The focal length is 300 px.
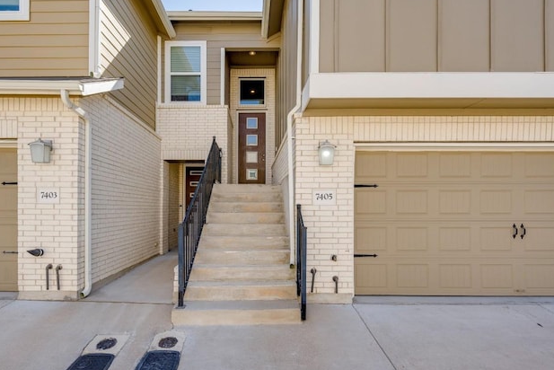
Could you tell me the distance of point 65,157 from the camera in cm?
413

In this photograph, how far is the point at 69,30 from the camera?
4364 mm

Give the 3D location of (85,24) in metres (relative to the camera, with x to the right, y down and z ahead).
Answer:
(-2.77, -2.32, 4.37)

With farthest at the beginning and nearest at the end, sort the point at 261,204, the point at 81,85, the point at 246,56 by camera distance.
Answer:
the point at 246,56 > the point at 261,204 > the point at 81,85

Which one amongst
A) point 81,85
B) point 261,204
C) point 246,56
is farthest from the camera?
point 246,56

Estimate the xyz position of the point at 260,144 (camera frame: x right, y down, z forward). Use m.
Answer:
(-0.46, -1.18, 8.69)

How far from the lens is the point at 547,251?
4.28 m

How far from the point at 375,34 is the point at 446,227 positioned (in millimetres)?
2809

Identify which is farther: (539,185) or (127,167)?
(127,167)

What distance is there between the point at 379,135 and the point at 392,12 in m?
1.48

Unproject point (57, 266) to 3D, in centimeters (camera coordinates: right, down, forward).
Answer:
(-295, 110, 409)

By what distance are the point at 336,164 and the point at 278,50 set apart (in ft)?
16.2

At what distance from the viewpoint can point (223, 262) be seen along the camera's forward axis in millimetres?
4227

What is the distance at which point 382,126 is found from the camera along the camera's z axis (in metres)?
4.08

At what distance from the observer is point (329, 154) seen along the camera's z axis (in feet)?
13.0

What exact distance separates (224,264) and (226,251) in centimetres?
18

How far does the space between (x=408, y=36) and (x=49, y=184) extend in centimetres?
503

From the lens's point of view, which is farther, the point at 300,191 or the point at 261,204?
the point at 261,204

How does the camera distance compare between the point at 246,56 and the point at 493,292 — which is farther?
the point at 246,56

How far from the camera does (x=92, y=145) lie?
4471 millimetres

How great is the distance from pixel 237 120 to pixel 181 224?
5672 millimetres

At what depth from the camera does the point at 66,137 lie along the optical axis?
4.12m

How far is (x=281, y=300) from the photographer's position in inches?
147
